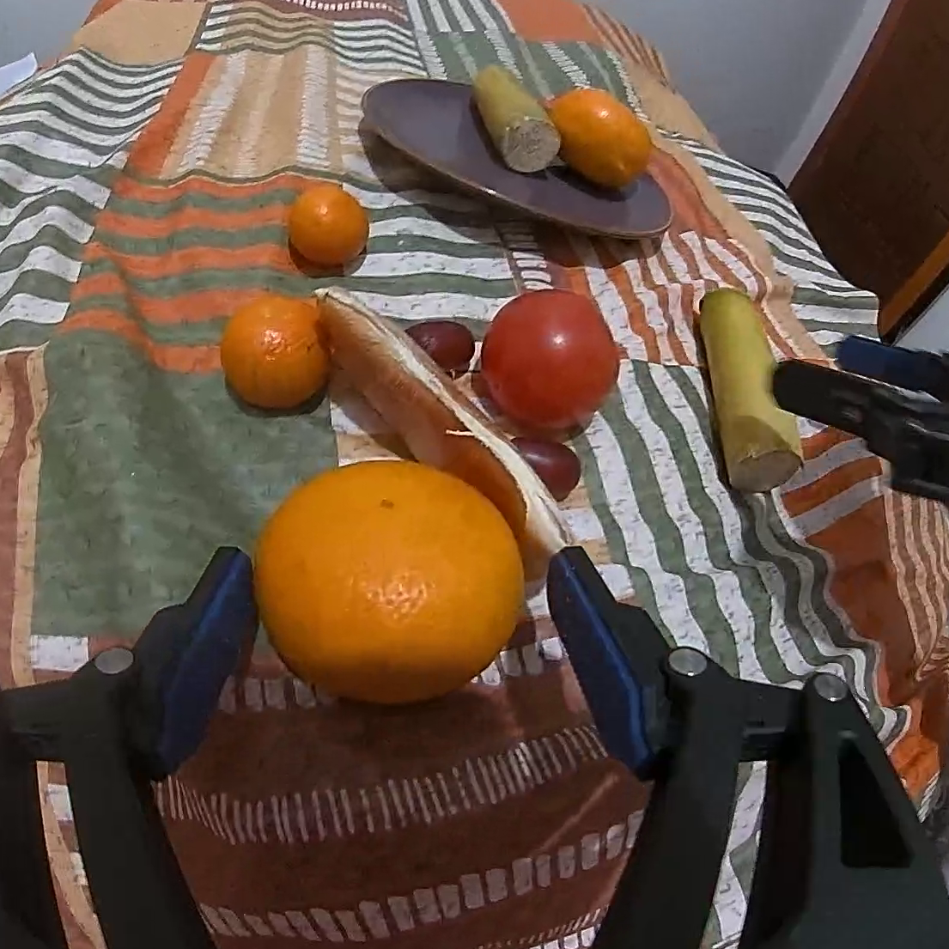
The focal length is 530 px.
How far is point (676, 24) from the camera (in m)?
1.130
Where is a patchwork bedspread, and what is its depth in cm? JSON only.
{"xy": [8, 453], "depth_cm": 14.1}
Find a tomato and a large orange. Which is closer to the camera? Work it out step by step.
Tomato: at (552, 360), depth ≈ 16.3 cm
Large orange: at (390, 588), depth ≈ 9.9 cm
Depths: 9.9 < 16.3
Answer: large orange
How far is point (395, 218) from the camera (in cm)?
23.7
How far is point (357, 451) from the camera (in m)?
0.169
